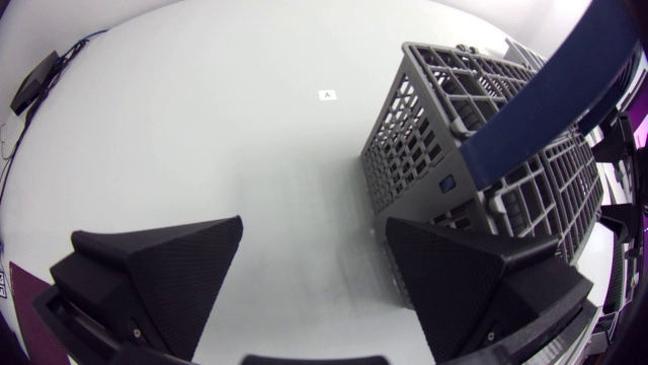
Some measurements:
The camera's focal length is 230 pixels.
<question>What's nearer the camera in this picture, the basket @ (476, 152) or the point at (241, 134)?</question>
<answer>the basket @ (476, 152)</answer>
<question>From where the camera is, is the point at (273, 68) the more distant one compared to the point at (284, 207)?</question>
<answer>yep</answer>
<question>How much more distant from the viewpoint is the point at (354, 313) than the point at (431, 179)?</question>
<answer>5.9cm</answer>
<question>Between the point at (357, 179) and the point at (461, 104), which is nearer the lens?</question>
<answer>the point at (461, 104)</answer>
<question>Can you estimate how far the point at (241, 134) is from the basket @ (476, 152)?</question>
<answer>19.1cm</answer>
